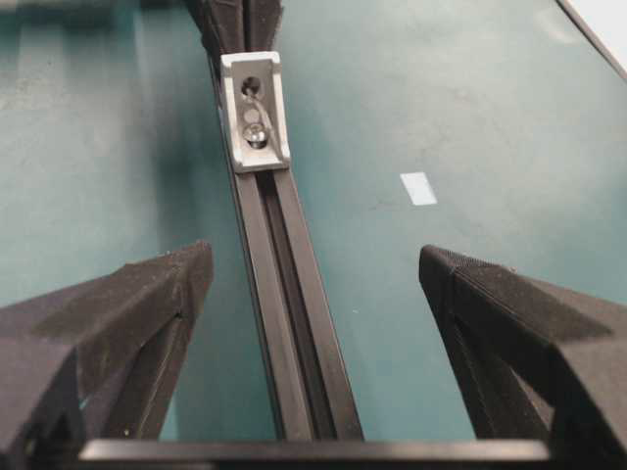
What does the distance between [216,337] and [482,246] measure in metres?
0.109

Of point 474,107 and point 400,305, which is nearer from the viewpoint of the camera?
point 400,305

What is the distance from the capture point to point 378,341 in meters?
0.213

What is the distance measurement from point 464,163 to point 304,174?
0.232ft

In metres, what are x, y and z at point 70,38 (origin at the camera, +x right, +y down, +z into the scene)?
(-0.112, -0.093, 0.299)

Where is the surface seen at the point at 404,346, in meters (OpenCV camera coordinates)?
(0.034, 0.039, 0.212)

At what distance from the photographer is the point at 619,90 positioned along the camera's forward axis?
31.0 centimetres

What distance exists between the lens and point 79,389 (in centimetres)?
9.3

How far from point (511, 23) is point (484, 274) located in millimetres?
254

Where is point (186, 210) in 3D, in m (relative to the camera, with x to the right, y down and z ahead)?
(-0.045, -0.008, 0.240)

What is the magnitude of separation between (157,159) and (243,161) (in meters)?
0.066

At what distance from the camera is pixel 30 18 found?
0.307m

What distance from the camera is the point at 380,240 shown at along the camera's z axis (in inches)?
9.44

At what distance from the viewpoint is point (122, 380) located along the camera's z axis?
5.19 inches

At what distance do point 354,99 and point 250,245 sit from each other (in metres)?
0.131

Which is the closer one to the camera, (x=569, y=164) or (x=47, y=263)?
(x=47, y=263)

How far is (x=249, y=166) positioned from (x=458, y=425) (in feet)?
0.347

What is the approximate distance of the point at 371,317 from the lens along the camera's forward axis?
0.716ft

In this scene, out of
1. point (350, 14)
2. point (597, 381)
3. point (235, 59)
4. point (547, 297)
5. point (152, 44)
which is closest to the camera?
point (597, 381)

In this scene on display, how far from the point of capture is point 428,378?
0.206 metres

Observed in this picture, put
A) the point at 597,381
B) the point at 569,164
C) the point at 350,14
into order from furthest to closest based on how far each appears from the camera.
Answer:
1. the point at 350,14
2. the point at 569,164
3. the point at 597,381

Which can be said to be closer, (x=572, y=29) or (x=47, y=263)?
(x=47, y=263)

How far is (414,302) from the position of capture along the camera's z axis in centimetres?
22.4
